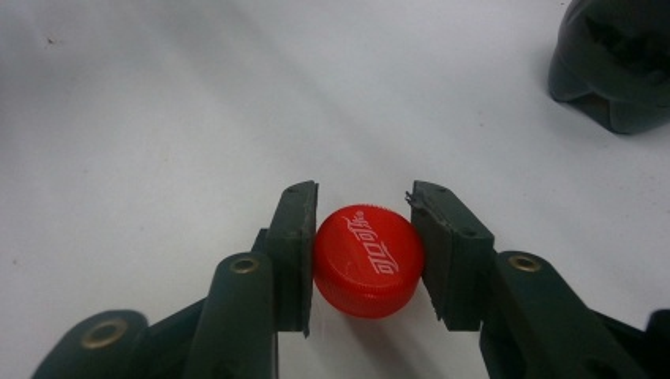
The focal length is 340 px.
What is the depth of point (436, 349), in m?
0.105
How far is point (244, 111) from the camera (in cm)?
15.6
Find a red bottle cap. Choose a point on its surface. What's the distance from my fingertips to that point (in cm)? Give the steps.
Where the fingertips would meet: pixel (361, 209), depth ≈ 11.2 cm
Red bottle cap: pixel (367, 261), depth ≈ 7.3 cm
Ahead = object depth - fingertip depth = 7.3 - 11.2 = -3.9 cm
Right of the fingertips ≈ -0.2 cm
Down from the fingertips ≈ 0.9 cm
Distance = √(ahead² + right² + down²) = √((-3.9)² + (-0.2)² + 0.9²) = 4.0 cm
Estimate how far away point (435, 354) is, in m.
0.104
